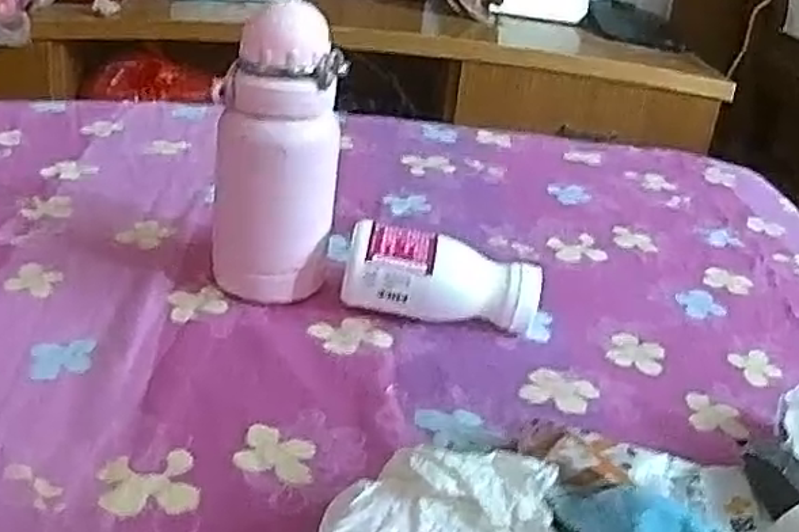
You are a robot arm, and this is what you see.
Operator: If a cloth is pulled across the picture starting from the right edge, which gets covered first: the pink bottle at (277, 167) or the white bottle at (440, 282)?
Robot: The white bottle
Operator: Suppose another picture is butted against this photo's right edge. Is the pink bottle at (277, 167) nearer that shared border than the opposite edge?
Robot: No
